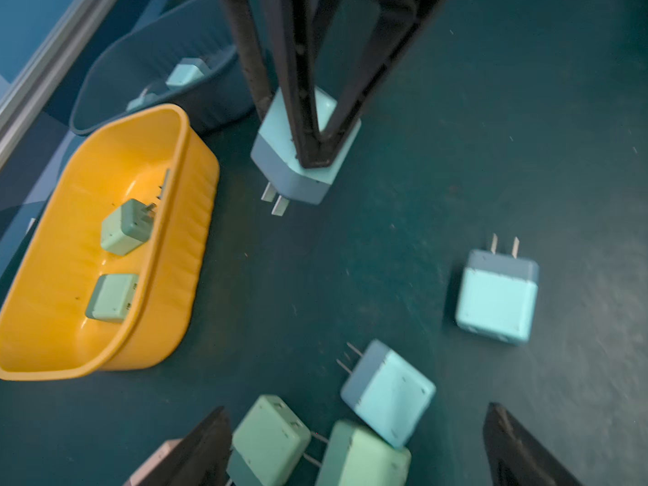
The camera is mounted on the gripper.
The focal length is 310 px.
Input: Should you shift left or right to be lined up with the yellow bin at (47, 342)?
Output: left
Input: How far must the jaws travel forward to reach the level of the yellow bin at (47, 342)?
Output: approximately 133 millimetres
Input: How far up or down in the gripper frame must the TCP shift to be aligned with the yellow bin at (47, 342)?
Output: 114 millimetres down
